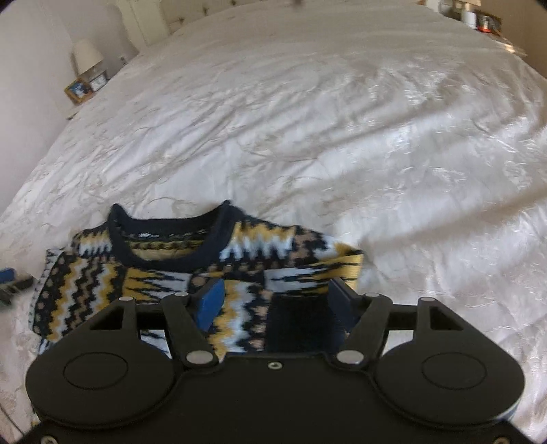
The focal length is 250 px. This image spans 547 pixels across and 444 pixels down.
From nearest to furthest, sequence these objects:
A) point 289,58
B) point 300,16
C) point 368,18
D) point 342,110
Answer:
point 342,110
point 289,58
point 368,18
point 300,16

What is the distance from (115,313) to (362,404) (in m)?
0.081

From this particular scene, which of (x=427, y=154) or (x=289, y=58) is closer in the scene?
(x=427, y=154)

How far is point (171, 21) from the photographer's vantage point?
3.262 feet

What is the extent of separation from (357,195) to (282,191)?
79mm

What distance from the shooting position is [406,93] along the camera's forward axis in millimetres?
349

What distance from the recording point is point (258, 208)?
0.866ft

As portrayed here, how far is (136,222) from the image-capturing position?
11.35 inches

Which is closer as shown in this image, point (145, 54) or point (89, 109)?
point (89, 109)

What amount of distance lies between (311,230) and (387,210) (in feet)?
0.255

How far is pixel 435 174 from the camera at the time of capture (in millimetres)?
241

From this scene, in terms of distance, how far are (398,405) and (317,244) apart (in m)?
0.183

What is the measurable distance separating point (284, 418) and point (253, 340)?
0.160 metres

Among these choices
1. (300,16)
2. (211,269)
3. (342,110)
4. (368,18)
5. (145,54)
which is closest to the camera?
(211,269)

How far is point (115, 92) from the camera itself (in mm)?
716

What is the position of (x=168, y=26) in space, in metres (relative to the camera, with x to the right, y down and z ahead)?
(-0.615, -1.118, 1.016)

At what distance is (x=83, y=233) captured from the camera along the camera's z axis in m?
0.285

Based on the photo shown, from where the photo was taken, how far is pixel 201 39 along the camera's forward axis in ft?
2.668

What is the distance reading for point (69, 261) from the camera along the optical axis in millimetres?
263

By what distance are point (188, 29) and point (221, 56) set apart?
616 millimetres

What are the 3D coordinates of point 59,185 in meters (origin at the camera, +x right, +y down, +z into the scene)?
(-0.495, -0.087, 0.420)

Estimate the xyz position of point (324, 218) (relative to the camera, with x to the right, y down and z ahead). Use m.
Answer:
(0.045, -0.005, 0.239)

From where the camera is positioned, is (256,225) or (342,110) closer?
(256,225)
